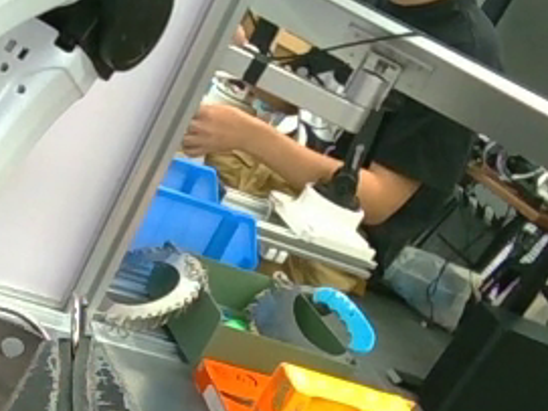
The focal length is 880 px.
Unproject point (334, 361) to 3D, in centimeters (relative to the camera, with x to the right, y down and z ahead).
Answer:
(6.3, 17.3, 99.8)

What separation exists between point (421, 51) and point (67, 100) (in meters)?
0.514

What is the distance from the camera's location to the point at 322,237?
148.9cm

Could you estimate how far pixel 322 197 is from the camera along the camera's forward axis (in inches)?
62.23

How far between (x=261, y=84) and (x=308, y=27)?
8.1cm

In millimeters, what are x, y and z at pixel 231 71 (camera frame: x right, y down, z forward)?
(-50, -145, 976)

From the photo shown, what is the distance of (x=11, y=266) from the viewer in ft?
2.855

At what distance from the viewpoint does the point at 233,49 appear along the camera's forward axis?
0.961 metres

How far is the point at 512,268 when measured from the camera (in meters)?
4.104

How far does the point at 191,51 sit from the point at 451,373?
2655 millimetres

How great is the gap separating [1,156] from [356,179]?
1043 millimetres

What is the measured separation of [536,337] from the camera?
3.237 meters

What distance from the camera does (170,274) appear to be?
0.994 metres

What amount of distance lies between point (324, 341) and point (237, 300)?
118 mm

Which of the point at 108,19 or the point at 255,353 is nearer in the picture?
the point at 108,19

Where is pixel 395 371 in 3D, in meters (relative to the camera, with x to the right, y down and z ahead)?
(0.441, 0.634, 3.464)

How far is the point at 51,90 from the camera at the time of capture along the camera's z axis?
1.721 ft

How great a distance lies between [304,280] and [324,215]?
148 mm

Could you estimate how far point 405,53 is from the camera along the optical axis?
0.979m
